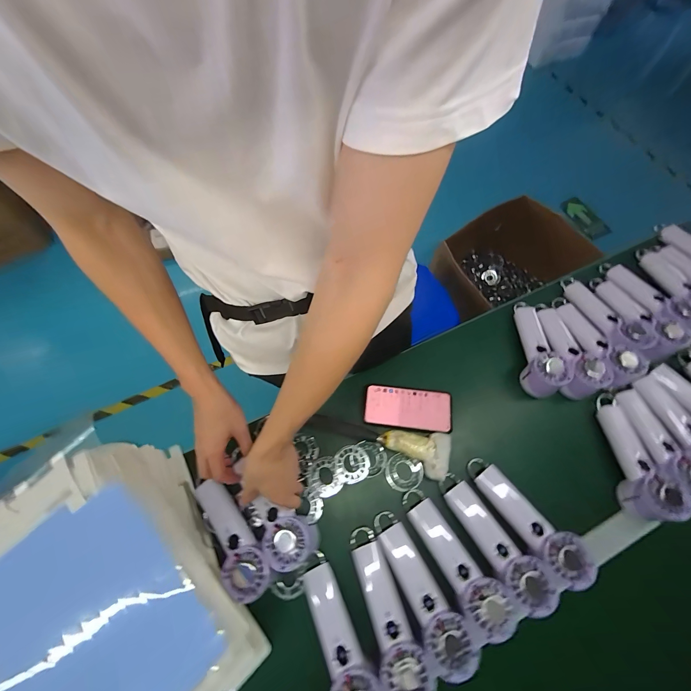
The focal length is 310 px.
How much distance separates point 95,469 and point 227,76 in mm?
470

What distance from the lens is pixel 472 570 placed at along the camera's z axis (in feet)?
1.417

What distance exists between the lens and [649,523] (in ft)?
1.531

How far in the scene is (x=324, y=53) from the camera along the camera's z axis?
15.6 centimetres

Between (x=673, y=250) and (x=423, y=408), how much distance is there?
0.668 metres

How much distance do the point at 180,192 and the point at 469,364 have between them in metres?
0.575

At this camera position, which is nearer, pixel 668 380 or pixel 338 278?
pixel 338 278

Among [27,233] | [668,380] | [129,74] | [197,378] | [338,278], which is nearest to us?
[129,74]

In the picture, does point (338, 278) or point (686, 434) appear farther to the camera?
point (686, 434)

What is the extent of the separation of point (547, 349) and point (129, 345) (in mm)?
2540

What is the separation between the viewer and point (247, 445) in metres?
0.454

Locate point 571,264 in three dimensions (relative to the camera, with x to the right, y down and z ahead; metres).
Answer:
(0.774, -0.278, 1.050)

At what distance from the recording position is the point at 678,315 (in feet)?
1.864

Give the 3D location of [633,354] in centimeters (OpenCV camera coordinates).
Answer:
(49.6, 1.5, 52.8)

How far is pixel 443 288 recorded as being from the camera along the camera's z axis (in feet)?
3.386

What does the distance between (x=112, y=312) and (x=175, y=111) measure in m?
2.594

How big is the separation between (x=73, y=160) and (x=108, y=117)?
0.176 ft

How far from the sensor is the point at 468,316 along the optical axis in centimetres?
93.1

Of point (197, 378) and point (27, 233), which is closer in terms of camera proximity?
point (197, 378)

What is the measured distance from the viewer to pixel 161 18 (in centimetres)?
14.4

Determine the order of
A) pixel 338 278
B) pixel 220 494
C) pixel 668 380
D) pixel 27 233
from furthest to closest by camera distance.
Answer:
pixel 27 233 > pixel 668 380 > pixel 220 494 > pixel 338 278

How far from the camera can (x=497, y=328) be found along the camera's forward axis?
0.639 metres

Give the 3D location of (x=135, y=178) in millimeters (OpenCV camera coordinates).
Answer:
(-137, -109, 200)
